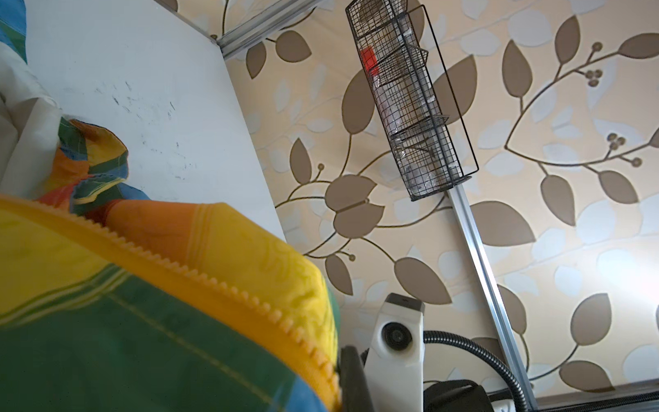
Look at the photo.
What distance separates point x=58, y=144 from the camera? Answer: About 9.5 in from the camera.
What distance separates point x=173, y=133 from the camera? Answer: About 17.1 in from the camera.
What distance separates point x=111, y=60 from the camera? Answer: About 14.7 in from the camera.
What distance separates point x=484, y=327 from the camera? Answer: About 24.9 in from the camera.
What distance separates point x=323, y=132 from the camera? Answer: About 27.4 in from the camera.
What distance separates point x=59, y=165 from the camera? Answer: About 9.6 in from the camera.
